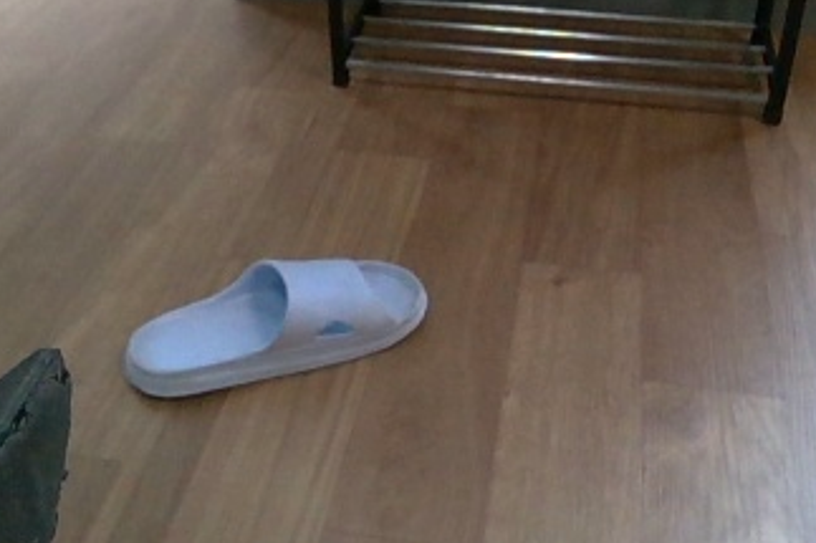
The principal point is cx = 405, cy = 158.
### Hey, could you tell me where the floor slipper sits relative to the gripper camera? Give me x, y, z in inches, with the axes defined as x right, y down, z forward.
(-3.4, 4.9, 31.2)

